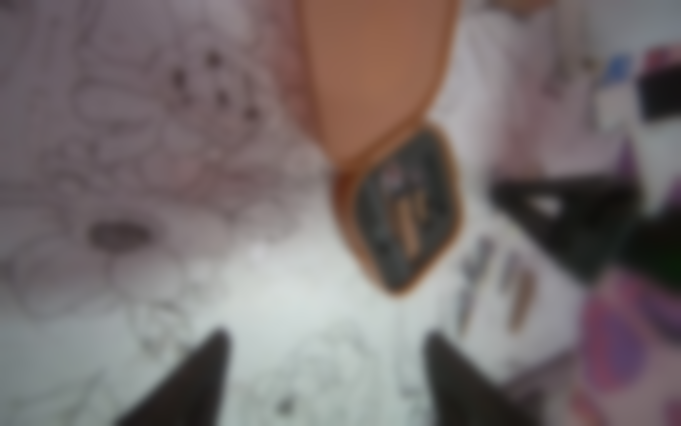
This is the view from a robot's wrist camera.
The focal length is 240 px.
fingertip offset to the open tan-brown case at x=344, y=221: 1.0cm right, 0.8cm up, 7.9cm forward.
